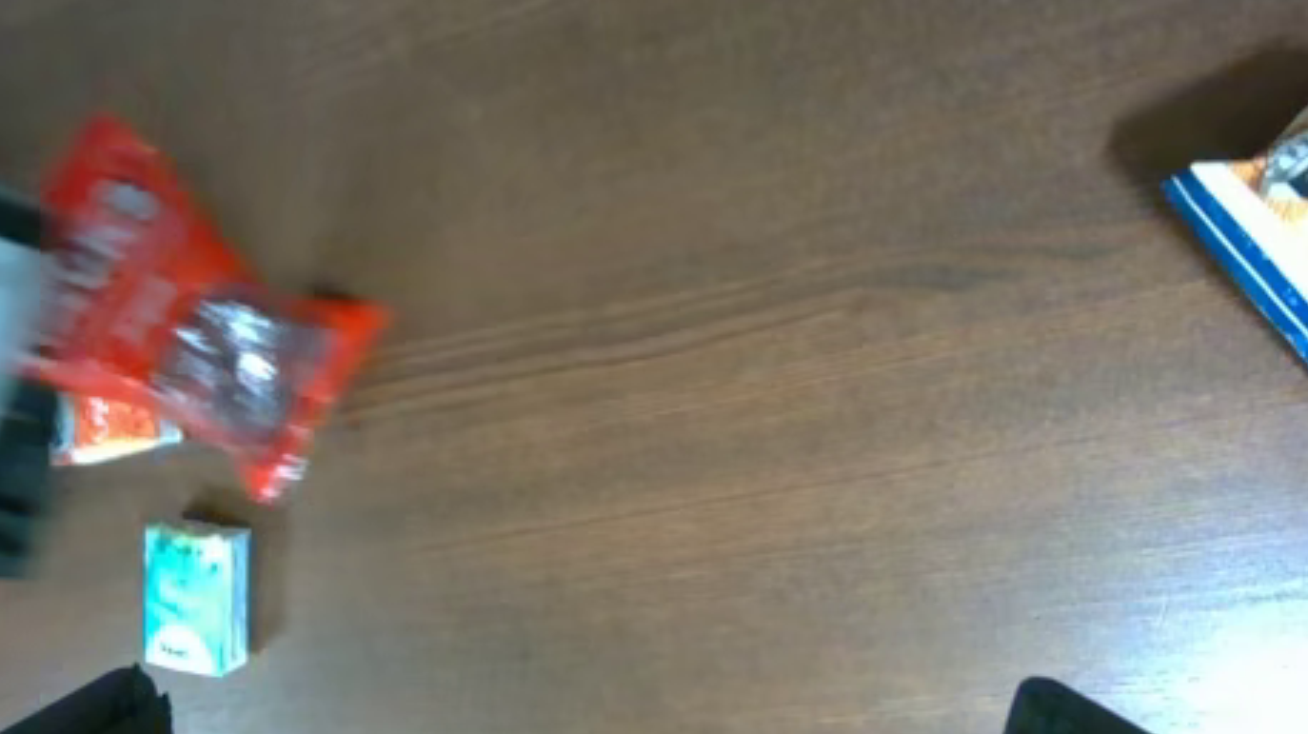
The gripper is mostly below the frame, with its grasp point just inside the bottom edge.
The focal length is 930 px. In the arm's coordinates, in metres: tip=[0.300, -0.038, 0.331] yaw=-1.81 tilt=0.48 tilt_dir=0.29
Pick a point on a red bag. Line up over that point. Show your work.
Red bag: at (172, 341)
Where the gripper would land: (774, 450)
Error right in the picture ≈ -0.261 m
Error up in the picture ≈ 0.048 m
Picture right, in the arm's axes = (cos(yaw), sin(yaw)) = (cos(-1.81), sin(-1.81)) = (-0.237, -0.972)
Picture up, in the arm's axes = (-sin(yaw), cos(yaw)) = (0.972, -0.237)
Move = error right * picture right + error up * picture up = -0.261 * (-0.237, -0.972) + 0.048 * (0.972, -0.237) = (0.109, 0.242) m
New position = tip + move = (0.300, -0.038) + (0.109, 0.242) = (0.409, 0.204) m
Distance to move = sqrt(0.109^2 + 0.242^2) = 0.265 m
Lined up before moving (within 0.02 m)? 0.265 >= 0.02, so no
